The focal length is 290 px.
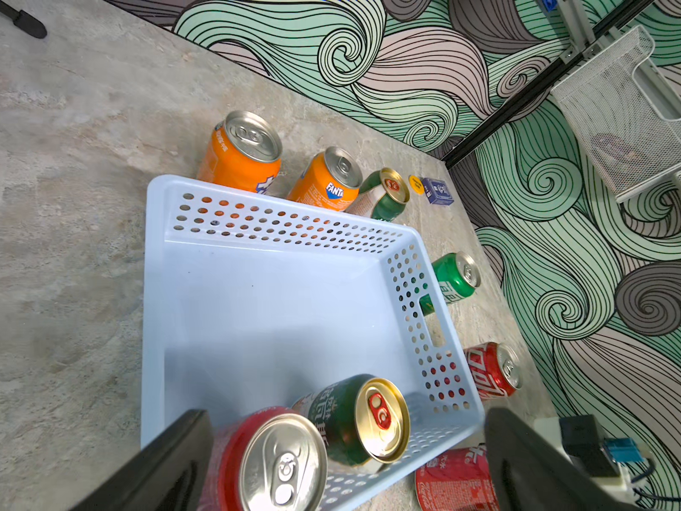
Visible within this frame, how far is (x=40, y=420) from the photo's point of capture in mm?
193

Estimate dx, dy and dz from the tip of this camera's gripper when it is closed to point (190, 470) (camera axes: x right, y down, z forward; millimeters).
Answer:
(-45, 6, -12)

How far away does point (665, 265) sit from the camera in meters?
0.552

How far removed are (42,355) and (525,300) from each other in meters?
0.878

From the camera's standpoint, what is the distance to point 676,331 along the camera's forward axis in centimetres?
53.7

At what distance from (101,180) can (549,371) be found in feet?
2.998

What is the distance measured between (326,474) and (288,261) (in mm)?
230

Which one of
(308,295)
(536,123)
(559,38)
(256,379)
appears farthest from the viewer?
(536,123)

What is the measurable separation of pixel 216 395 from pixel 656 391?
32.02 inches

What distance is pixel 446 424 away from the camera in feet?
1.150

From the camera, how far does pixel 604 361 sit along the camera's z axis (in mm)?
613

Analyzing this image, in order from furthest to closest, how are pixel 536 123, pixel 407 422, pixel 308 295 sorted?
pixel 536 123
pixel 308 295
pixel 407 422

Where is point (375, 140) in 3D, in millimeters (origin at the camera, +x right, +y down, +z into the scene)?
(80, -246, 659)

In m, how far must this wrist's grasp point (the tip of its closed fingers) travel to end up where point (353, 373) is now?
0.268

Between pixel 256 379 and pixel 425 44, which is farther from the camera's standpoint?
pixel 425 44

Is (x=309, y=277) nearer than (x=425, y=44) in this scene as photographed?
Yes

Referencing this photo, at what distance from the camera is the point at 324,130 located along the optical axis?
553mm

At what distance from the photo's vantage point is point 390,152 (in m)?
0.681

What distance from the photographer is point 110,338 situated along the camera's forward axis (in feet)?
0.765

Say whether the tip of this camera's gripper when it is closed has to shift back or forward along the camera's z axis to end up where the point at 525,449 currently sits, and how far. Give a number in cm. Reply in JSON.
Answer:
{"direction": "back", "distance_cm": 2.1}

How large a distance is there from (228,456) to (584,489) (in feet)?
0.535

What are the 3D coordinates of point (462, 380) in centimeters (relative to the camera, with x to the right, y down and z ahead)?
(15.2, 14.6, 35.2)

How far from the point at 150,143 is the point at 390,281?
13.89 inches

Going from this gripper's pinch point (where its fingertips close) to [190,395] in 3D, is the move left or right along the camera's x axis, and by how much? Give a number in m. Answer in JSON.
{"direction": "left", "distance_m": 0.129}

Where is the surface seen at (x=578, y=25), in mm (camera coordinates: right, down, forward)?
(499, -449, 593)

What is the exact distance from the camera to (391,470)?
0.792 feet
